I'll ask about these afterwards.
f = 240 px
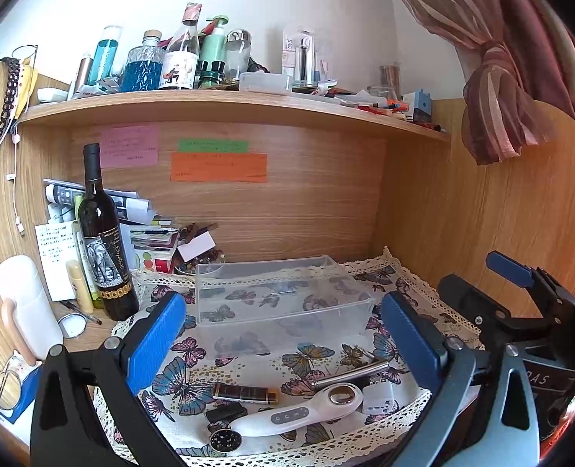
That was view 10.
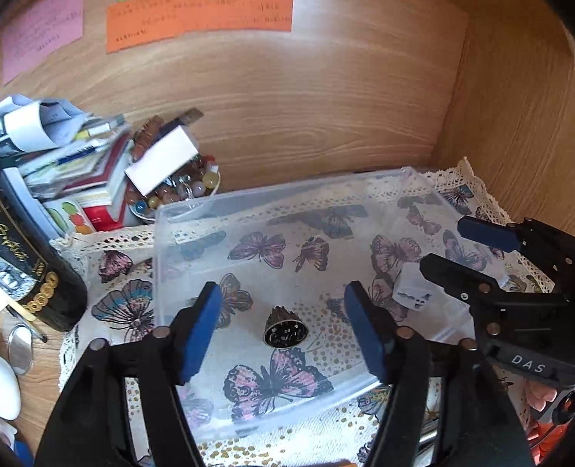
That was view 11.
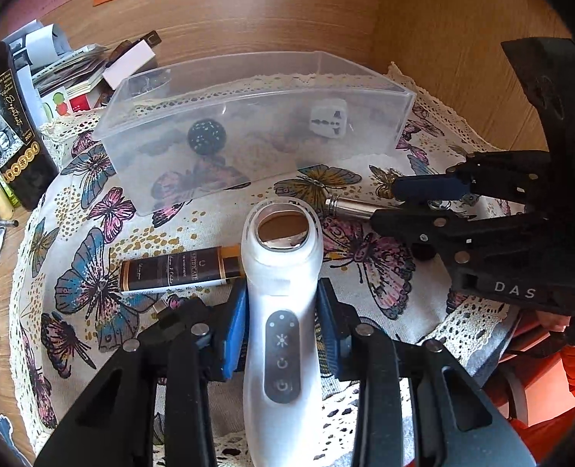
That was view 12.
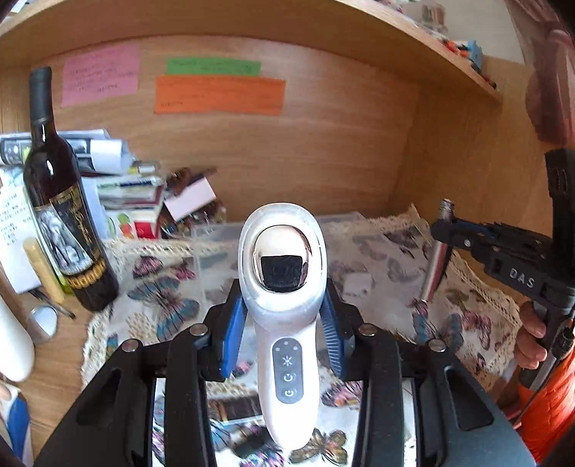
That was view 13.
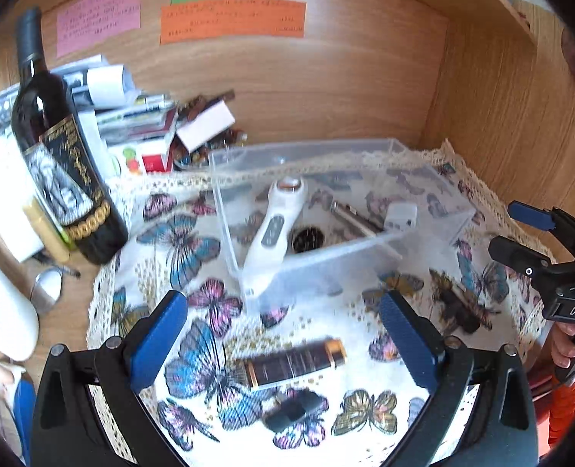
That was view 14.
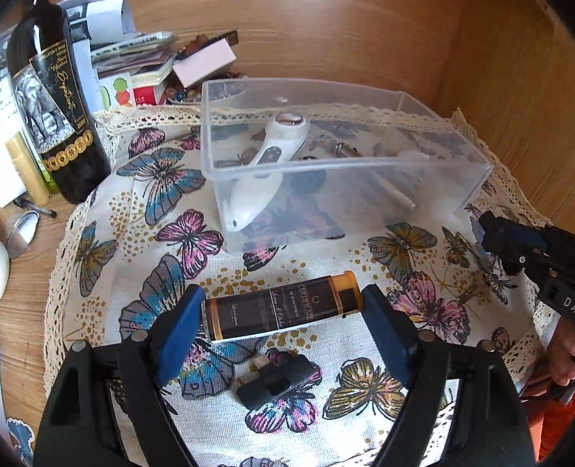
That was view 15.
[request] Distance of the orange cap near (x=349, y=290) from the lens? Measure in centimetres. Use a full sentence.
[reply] In this image, the depth of the orange cap near (x=349, y=290) is roughly 11.3 centimetres.
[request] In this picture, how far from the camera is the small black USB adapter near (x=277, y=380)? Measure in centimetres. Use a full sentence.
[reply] From where the picture was taken, the small black USB adapter near (x=277, y=380) is about 10.8 centimetres away.
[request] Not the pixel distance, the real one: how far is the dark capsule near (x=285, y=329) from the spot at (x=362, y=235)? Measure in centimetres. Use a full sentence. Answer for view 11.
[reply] The 3D distance between the dark capsule near (x=285, y=329) and the spot at (x=362, y=235) comes to 14.6 centimetres.
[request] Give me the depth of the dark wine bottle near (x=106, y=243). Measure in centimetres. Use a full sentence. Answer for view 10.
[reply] The distance between the lens and the dark wine bottle near (x=106, y=243) is 26.7 centimetres.
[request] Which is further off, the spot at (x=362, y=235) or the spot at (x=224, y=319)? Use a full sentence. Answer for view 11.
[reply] Of the two, the spot at (x=362, y=235) and the spot at (x=224, y=319), the farther is the spot at (x=362, y=235).
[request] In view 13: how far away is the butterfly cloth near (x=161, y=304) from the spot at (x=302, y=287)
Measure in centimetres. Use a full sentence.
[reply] The straight-line distance between the spot at (x=302, y=287) and the butterfly cloth near (x=161, y=304) is 22.1 centimetres.
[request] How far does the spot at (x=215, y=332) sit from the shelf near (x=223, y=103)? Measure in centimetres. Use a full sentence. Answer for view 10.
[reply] The shelf near (x=223, y=103) and the spot at (x=215, y=332) are 28.3 centimetres apart.
